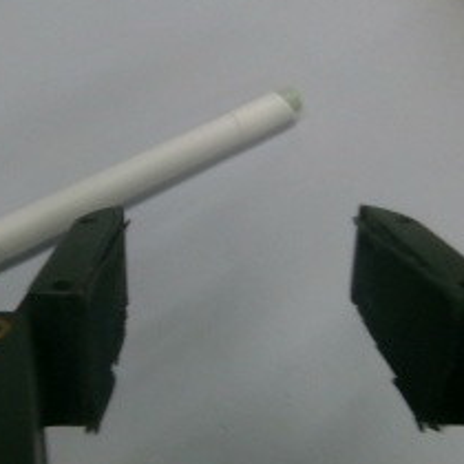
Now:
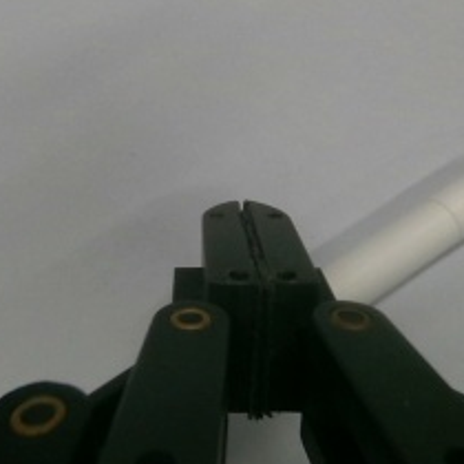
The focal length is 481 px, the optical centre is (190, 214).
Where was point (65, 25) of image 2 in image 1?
[80, 145]
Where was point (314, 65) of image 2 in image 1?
[286, 184]
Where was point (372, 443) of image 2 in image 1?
on the gripper
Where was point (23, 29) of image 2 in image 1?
[45, 148]
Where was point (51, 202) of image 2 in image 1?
hidden
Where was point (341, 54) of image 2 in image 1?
[308, 175]
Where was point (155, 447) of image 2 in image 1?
on the gripper
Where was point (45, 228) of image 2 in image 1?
hidden
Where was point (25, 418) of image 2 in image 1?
on the gripper
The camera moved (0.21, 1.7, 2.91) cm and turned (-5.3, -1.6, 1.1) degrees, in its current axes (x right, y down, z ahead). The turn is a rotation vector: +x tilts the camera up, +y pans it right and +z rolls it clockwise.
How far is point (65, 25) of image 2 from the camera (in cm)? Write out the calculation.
In image 1: (80, 145)
Lens distortion: small
Without the rotation = (80, 145) rotated by (5.3, 1.6, -1.1) degrees = (91, 101)
Shift in y = 101 - 25 = 76 px
Pixels from centre = 101 - 214 = -113 px
Depth = (focal length * move down - pixels from centre * move ahead) / shift = (481 * 1.7 - (-113) * 2.91) / 76 = (817.7 - (-328.83)) / 76 = 1146.53 / 76 = 15.1 cm
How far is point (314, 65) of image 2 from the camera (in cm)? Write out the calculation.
In image 1: (286, 184)
Lens distortion: small
Without the rotation = (286, 184) rotated by (5.3, 1.6, -1.1) degrees = (300, 137)
Shift in y = 137 - 65 = 72 px
Pixels from centre = 137 - 214 = -77 px
Depth = (focal length * move down - pixels from centre * move ahead) / shift = (481 * 1.7 - (-77) * 2.91) / 72 = (817.7 - (-224.07)) / 72 = 1041.77 / 72 = 14.5 cm
